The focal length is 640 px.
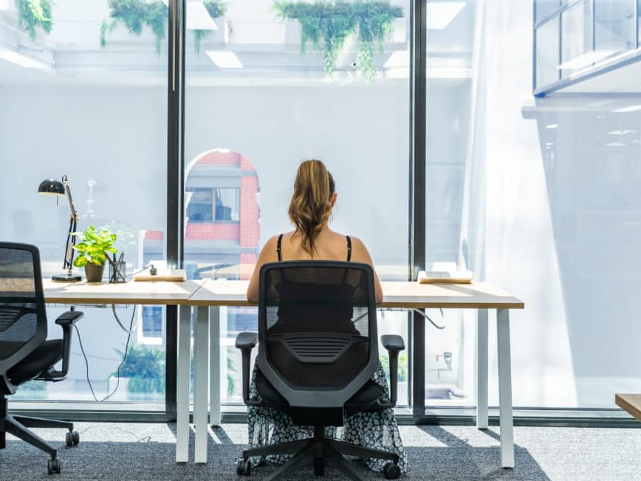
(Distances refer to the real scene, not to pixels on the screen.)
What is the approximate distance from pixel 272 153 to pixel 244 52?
61 cm

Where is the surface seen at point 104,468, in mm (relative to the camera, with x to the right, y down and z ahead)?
(-964, 1015, 2814)

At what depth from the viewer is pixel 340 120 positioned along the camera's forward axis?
3683mm

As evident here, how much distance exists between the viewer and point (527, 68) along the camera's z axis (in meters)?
3.68

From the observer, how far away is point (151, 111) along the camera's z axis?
3657 mm

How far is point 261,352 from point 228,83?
184cm

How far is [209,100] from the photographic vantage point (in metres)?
3.65

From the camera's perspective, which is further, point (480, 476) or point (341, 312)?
point (480, 476)

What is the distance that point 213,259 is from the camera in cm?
368

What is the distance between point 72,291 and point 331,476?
147cm

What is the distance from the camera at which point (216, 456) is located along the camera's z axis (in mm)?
2990

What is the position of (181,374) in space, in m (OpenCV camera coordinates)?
(-0.64, 0.61, 2.89)

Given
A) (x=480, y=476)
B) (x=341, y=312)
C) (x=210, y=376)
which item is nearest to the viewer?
(x=341, y=312)

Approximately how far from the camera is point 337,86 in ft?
12.1

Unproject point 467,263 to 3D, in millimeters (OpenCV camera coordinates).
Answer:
(842, 132, 3690)

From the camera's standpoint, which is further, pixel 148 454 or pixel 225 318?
pixel 225 318

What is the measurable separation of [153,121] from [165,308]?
1086 millimetres

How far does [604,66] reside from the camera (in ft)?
12.1

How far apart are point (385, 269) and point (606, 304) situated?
128cm

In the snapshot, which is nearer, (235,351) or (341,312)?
(341,312)

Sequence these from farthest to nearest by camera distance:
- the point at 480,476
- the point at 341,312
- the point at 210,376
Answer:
the point at 210,376
the point at 480,476
the point at 341,312

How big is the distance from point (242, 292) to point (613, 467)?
1.89 metres

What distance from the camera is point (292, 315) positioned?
2.36 m
